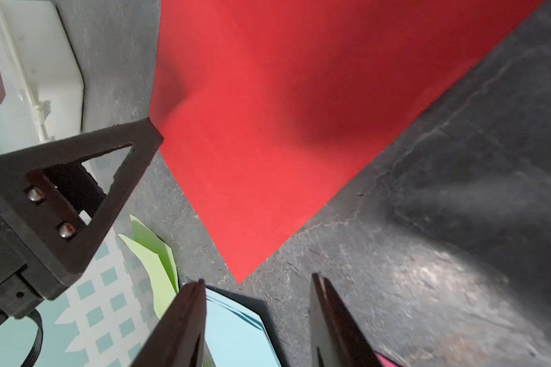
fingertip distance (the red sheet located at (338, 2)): 96 mm
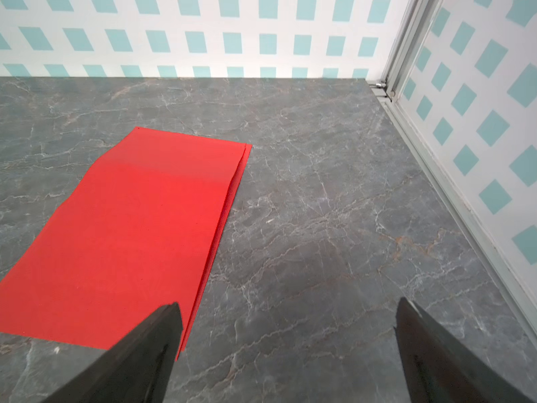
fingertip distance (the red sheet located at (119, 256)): 177 mm
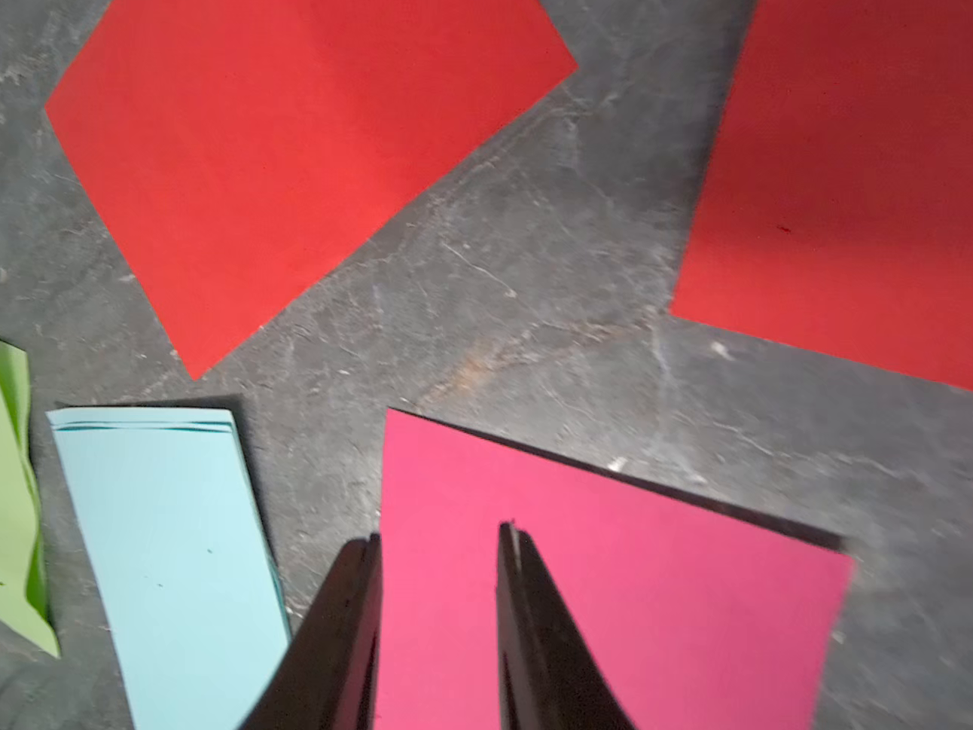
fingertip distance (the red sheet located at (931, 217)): 143 mm
